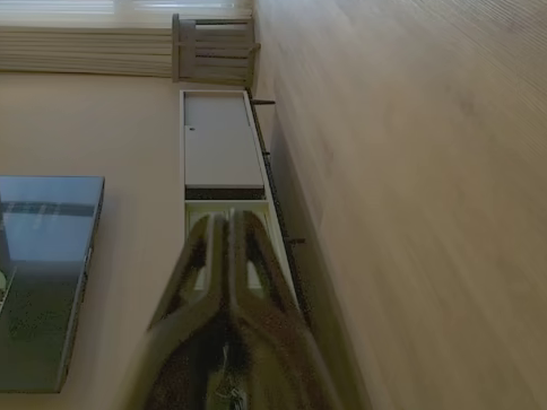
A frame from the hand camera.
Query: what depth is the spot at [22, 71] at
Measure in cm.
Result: approximately 390.2 centimetres
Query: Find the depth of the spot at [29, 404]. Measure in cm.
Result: approximately 181.2 centimetres
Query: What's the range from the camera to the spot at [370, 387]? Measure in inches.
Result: approximately 65.4 inches
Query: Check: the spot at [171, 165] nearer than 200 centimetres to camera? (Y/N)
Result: N
